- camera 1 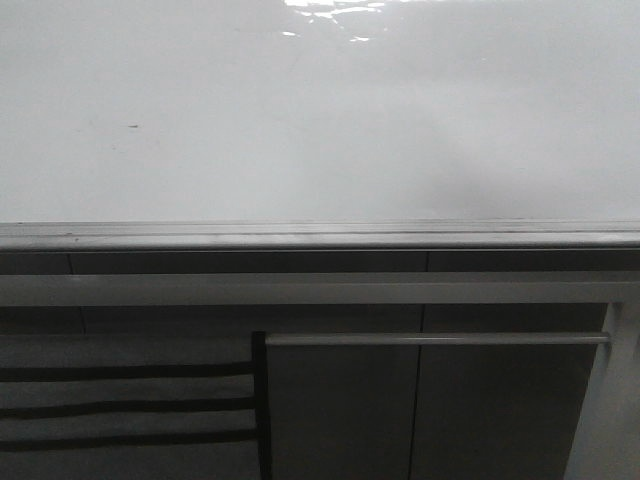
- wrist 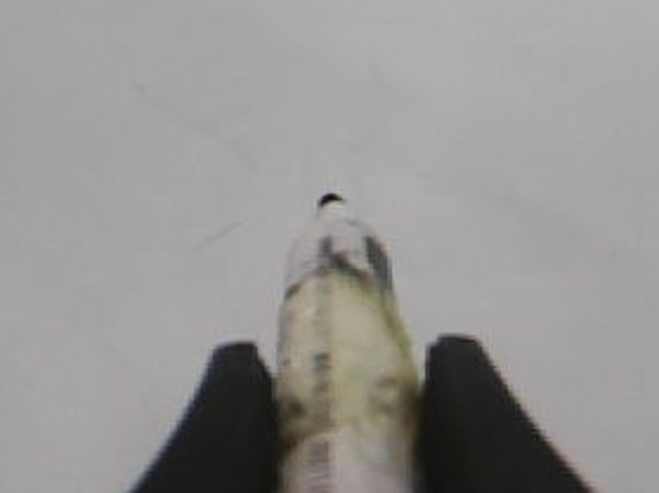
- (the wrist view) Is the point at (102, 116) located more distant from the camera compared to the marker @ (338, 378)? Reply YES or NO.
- YES
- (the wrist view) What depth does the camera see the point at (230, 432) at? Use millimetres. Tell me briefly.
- That's 96 millimeters.
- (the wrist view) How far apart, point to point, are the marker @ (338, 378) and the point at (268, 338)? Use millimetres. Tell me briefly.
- Around 214 millimeters, point to point.
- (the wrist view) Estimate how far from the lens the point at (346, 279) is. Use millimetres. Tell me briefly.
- Looks like 132 millimeters.
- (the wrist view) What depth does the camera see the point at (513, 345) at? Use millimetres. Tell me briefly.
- Depth: 292 millimeters.
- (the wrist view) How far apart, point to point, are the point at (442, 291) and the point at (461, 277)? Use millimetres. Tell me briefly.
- roughly 6 millimeters
